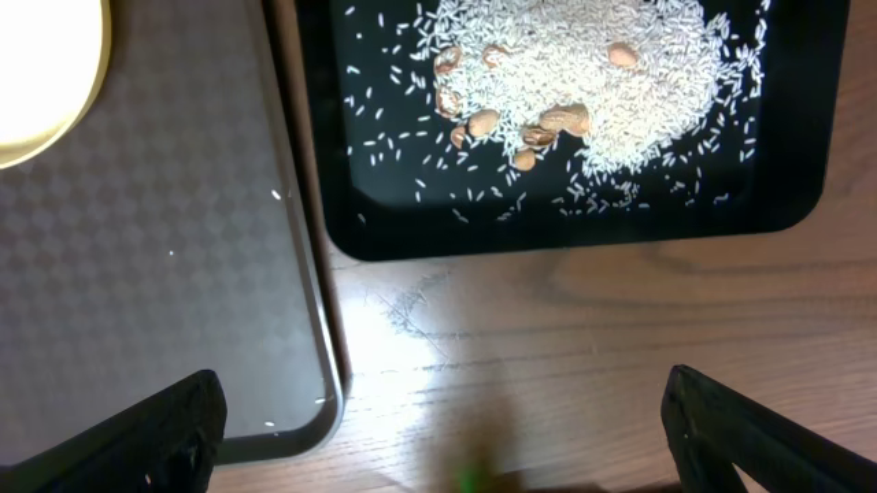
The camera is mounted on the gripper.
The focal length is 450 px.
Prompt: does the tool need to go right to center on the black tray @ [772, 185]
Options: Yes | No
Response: Yes

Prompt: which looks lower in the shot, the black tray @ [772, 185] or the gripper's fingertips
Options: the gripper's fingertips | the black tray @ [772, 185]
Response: the gripper's fingertips

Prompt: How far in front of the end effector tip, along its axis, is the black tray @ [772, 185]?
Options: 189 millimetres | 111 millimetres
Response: 189 millimetres

